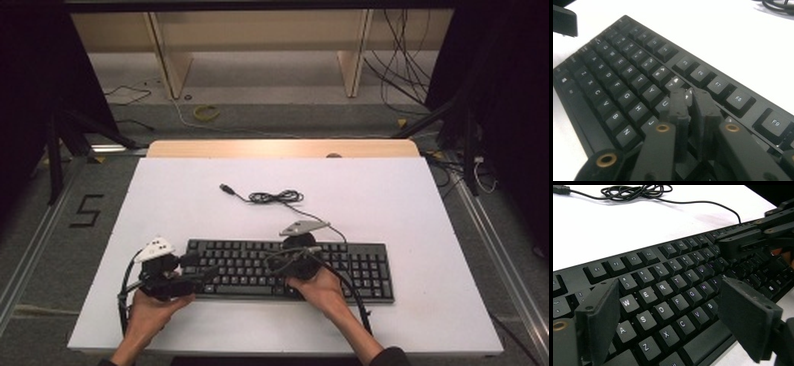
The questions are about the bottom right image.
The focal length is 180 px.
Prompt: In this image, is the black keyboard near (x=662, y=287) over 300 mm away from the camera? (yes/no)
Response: No

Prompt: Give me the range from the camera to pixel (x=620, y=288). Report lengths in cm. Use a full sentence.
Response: The camera sees pixel (x=620, y=288) at a depth of 15.0 cm.

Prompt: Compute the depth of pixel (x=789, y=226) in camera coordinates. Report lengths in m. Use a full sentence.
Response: Pixel (x=789, y=226) has a depth from the camera of 0.180 m.

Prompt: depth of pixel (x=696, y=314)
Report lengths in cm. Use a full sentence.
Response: Along the camera's viewing axis, pixel (x=696, y=314) is 16.0 cm out.

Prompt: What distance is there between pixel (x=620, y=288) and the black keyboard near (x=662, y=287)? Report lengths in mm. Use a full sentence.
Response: The real-world distance between pixel (x=620, y=288) and the black keyboard near (x=662, y=287) is approximately 39 mm.

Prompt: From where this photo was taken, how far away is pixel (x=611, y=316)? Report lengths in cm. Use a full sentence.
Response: Pixel (x=611, y=316) is at a depth of 8.5 cm.

